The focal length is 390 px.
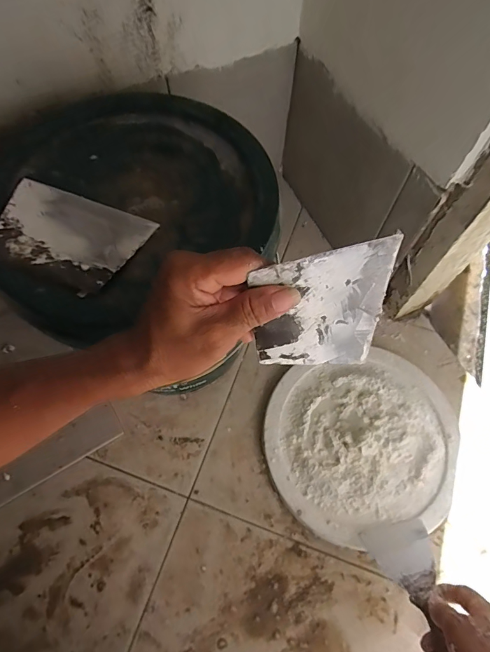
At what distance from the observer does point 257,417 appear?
639mm

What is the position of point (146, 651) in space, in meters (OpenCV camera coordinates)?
(-0.129, 0.427, 0.516)

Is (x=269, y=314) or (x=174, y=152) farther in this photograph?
(x=174, y=152)

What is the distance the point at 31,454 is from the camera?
1.970 feet

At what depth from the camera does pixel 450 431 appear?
621 mm

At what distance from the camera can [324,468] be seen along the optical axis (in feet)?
1.930

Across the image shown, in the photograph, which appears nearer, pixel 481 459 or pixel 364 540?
pixel 364 540

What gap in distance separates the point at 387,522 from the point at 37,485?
52.1cm

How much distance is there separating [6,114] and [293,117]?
1.613 ft

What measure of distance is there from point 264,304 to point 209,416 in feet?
1.391

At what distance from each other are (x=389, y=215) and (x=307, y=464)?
0.396m

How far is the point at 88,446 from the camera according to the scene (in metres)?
0.614

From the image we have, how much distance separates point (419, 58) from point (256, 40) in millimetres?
253

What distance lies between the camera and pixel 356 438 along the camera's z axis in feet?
1.940

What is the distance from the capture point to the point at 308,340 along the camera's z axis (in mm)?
316

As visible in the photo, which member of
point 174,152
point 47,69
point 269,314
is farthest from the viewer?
point 47,69

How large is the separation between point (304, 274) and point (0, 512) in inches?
23.64

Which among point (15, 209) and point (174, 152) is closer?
point (15, 209)

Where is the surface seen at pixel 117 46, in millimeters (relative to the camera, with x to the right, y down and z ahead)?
(-171, -375, 526)

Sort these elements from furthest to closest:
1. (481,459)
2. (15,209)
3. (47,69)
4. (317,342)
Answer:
(481,459), (47,69), (15,209), (317,342)

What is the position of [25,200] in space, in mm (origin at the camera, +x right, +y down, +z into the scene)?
(-221, -127, 396)

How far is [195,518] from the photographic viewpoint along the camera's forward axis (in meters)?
0.580

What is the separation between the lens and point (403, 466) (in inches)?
23.85
